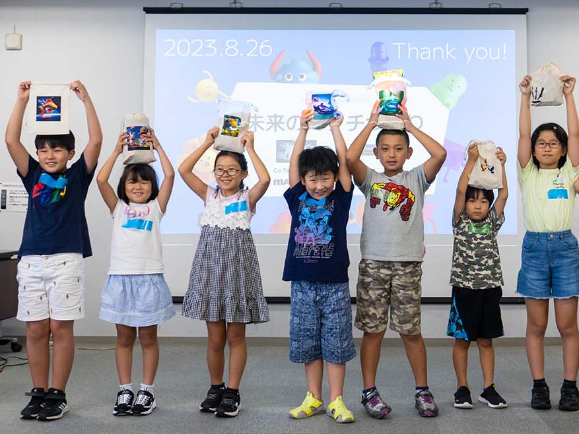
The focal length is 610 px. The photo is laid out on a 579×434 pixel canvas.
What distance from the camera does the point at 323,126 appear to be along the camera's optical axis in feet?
9.82

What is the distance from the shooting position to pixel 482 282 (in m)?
2.98

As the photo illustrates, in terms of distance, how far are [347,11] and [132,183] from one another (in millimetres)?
2765

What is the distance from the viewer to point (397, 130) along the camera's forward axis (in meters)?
2.93

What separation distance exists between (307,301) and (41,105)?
1578 millimetres

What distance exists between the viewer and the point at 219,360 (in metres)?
3.10

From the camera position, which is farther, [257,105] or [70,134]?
[257,105]

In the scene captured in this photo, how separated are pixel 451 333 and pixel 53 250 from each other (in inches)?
78.1

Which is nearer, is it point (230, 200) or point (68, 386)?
point (230, 200)

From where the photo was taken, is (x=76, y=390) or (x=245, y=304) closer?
(x=245, y=304)

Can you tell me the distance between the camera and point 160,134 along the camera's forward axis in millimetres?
5143

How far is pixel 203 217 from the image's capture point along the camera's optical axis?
314 cm

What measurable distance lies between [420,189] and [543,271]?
2.45 ft

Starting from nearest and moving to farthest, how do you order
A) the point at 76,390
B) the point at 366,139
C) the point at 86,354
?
the point at 366,139 < the point at 76,390 < the point at 86,354

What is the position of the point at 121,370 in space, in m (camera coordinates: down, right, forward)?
(0.75, -0.82, 3.09)

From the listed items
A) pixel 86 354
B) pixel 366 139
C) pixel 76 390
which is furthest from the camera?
pixel 86 354

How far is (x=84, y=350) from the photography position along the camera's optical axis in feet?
16.2

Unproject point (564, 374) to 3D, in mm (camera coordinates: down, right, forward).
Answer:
(827, 1447, 3135)

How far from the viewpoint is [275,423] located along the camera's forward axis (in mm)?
2894

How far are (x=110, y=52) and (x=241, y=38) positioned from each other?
3.80 ft

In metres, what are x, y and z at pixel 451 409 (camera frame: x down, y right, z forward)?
(0.97, 0.81, 3.04)

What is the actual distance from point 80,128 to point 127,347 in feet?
9.37

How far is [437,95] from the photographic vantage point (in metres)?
4.95
